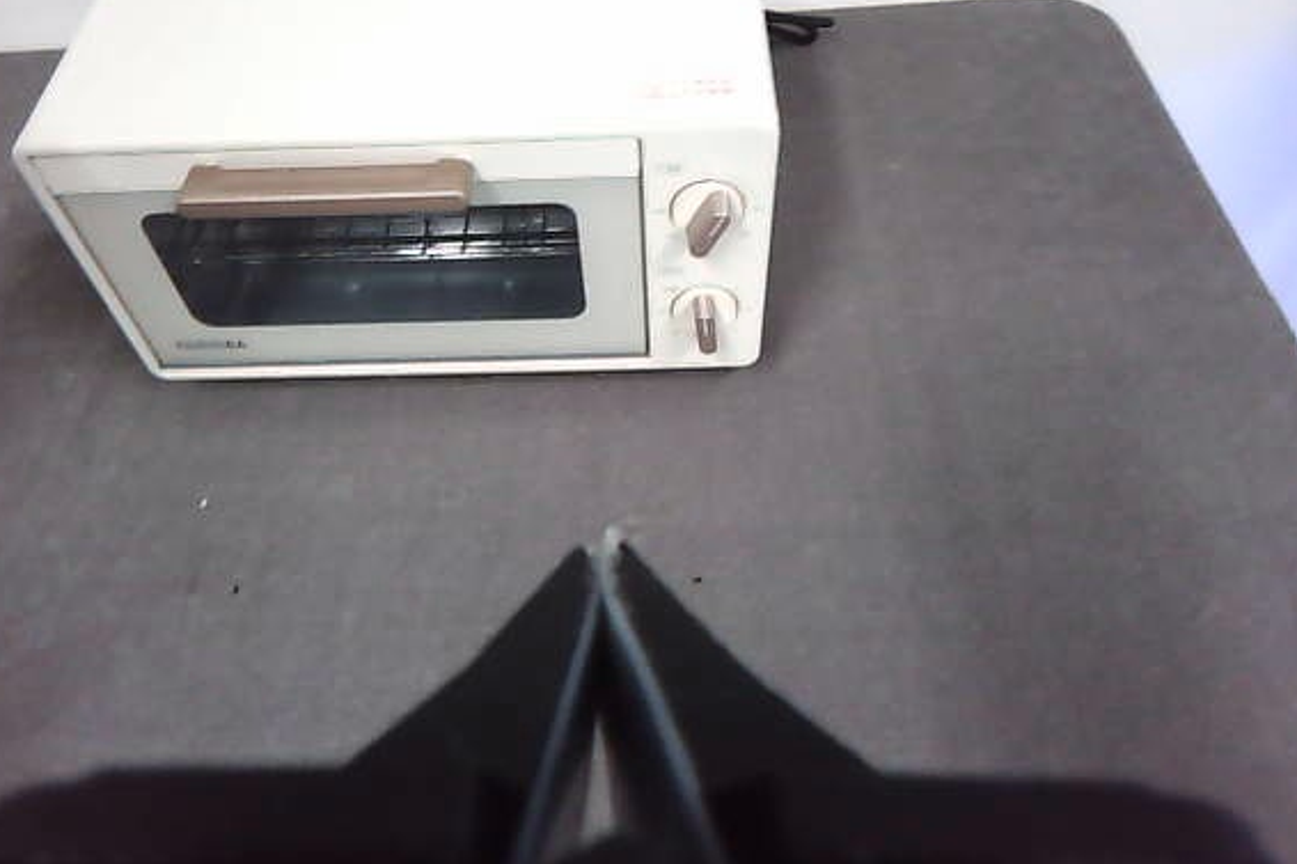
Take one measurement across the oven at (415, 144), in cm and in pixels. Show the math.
True size: about 35.3 cm
Opposite edges: (14, 158), (777, 133)
Apparent size = sqrt((777 - 14)^2 + (158 - 133)^2) = 763 px
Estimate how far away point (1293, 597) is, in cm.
54.0
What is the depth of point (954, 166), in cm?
75.5
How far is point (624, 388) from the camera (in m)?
0.637
